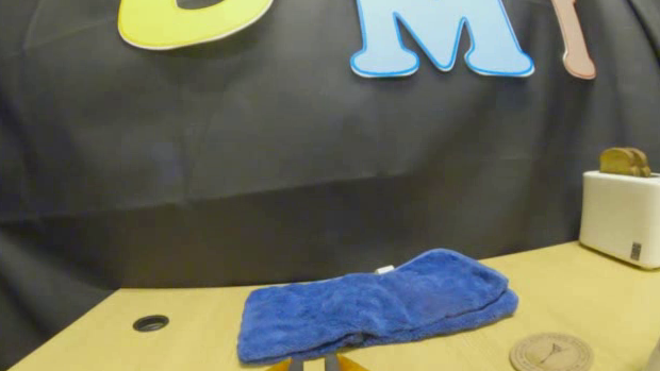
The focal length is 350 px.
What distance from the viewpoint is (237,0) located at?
536mm

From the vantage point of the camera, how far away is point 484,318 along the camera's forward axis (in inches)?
14.46

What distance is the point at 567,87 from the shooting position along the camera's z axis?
1.973 feet

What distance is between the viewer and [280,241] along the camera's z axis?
0.593 metres

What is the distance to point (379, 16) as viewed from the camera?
578mm

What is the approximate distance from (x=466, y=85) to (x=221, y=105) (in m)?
0.455

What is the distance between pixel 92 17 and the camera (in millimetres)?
489

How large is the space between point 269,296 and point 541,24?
843 mm

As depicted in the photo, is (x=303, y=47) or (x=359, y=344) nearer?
(x=359, y=344)

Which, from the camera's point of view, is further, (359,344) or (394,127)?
(394,127)

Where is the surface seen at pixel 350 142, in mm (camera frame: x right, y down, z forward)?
(37, -85, 590)

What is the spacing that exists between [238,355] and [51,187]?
1.705 feet

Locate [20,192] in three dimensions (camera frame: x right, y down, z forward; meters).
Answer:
(-0.631, 0.000, 0.486)

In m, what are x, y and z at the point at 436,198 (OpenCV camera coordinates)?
(0.201, 0.025, 0.617)

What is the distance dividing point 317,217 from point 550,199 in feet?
1.634

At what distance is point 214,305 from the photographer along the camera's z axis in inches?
20.40

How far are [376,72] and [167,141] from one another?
1.296 ft

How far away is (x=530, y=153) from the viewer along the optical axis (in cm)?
60.9

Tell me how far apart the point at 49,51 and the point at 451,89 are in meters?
0.818

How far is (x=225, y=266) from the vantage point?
1.939 ft

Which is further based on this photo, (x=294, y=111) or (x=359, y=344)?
(x=294, y=111)
